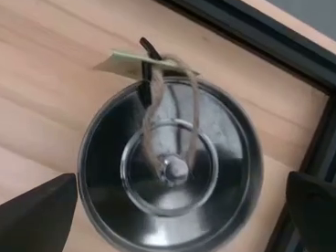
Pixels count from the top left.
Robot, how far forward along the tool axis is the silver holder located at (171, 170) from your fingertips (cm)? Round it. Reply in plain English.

Along the gripper's pointing direction, the silver holder located at (171, 170) lies ahead of the fingertips by 1 centimetre.

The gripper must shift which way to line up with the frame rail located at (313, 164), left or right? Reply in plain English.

To line up with the frame rail located at (313, 164), the gripper must shift right.

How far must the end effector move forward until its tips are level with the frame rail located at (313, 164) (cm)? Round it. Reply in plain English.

Depth-wise, along the approach, the frame rail located at (313, 164) lies in front of the fingers by 10 centimetres.

